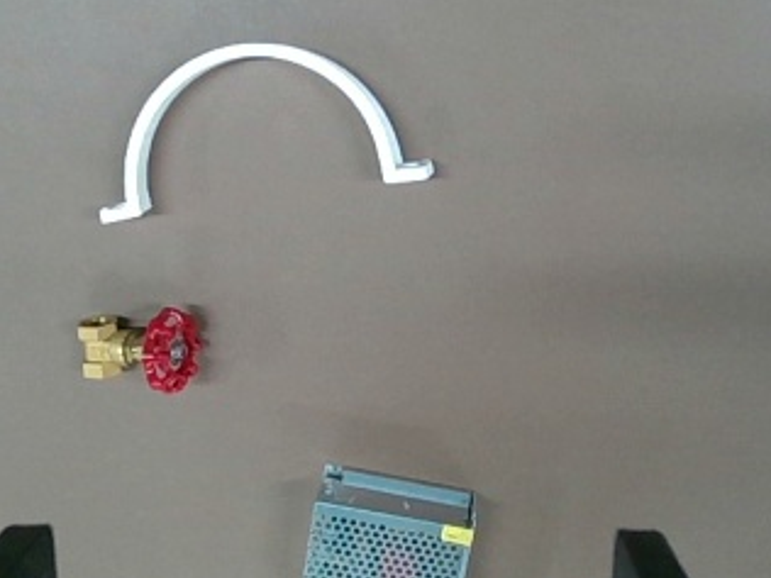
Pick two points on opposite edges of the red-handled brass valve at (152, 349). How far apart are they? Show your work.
True size: about 7.2 cm
Opposite edges: (84, 349), (198, 349)
Apparent size = 198 - 84 = 114 px
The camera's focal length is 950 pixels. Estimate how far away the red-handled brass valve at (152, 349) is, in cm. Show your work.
Depth = focal length * true size / apparent size = 950 * 7.2 / 114 = 60.0 cm
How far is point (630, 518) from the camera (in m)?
0.60
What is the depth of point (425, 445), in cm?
60.3
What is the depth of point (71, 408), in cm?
61.7
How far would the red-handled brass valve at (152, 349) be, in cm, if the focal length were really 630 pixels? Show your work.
Depth = focal length * true size / apparent size = 630 * 7.2 / 114 = 39.8 cm
